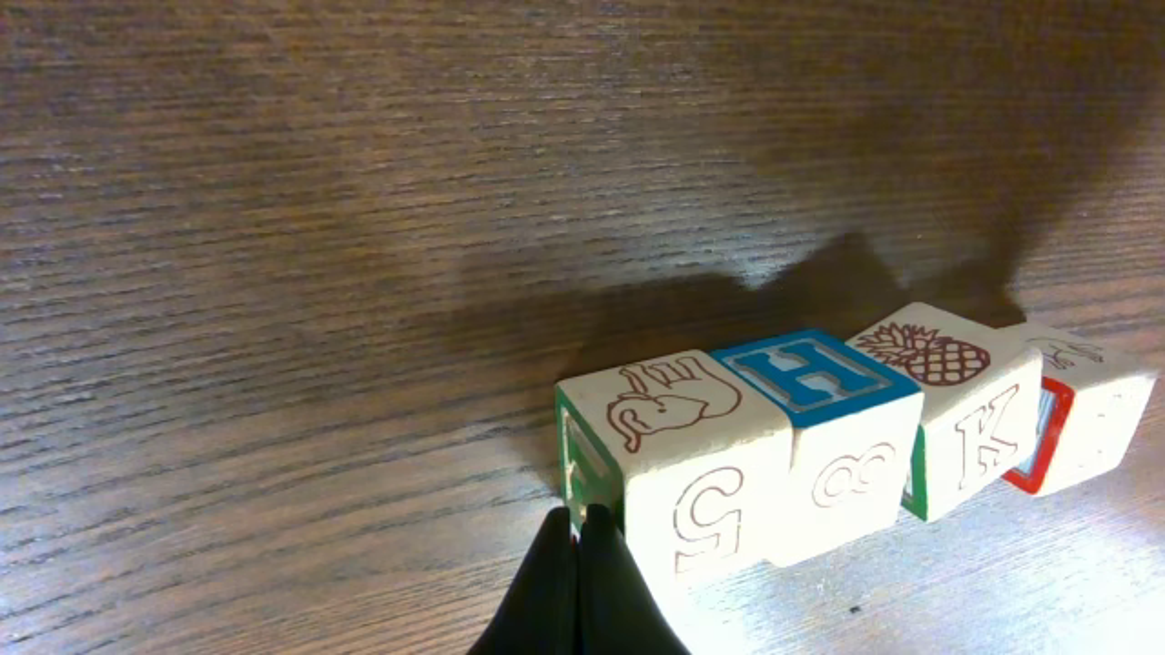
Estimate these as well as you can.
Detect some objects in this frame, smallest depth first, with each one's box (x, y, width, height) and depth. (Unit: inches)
1. wooden alphabet block: [557, 351, 235, 237], 3.4 in
2. wooden alphabet block: [712, 331, 211, 235], 3.9 in
3. wooden alphabet block: [848, 302, 193, 220], 4.4 in
4. wooden alphabet block: [999, 322, 157, 173], 5.0 in

